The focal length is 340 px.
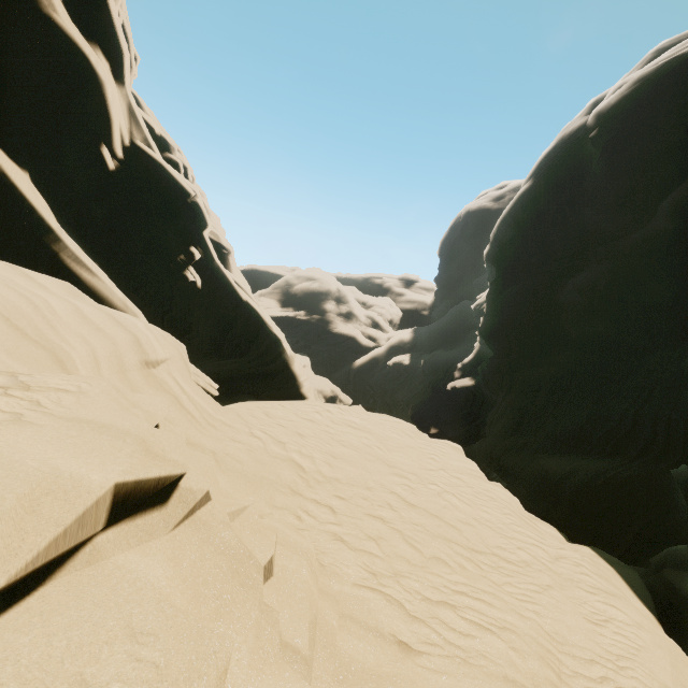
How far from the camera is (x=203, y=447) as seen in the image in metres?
6.62

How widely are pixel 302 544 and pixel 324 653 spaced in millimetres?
1092

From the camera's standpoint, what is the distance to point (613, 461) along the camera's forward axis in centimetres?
1789

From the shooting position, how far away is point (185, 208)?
13562mm

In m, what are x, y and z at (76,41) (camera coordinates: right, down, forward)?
(-6.56, -7.44, 8.45)

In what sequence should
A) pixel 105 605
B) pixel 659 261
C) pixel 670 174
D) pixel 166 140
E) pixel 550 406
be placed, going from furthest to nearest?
pixel 550 406 > pixel 670 174 > pixel 659 261 > pixel 166 140 > pixel 105 605

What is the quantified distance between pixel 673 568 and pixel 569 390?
16.0 m

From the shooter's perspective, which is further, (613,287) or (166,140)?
(613,287)

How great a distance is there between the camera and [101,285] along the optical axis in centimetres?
1011

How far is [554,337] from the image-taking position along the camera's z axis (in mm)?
27156

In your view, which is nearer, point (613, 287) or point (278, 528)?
point (278, 528)

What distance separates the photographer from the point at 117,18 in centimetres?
979

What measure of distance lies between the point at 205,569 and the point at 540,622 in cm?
550

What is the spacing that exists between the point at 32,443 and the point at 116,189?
12.4 m

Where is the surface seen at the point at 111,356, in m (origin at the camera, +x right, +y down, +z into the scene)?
(-4.33, 0.23, 6.41)

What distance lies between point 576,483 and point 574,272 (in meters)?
16.5

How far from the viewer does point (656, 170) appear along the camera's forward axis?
20.4m

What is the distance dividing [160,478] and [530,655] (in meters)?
5.07

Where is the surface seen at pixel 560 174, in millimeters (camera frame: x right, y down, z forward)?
(17336, -13551, 27531)

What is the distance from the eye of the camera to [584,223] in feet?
86.2

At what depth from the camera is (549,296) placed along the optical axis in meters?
27.9

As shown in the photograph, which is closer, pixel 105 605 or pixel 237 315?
pixel 105 605

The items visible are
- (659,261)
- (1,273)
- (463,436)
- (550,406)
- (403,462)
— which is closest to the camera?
(1,273)
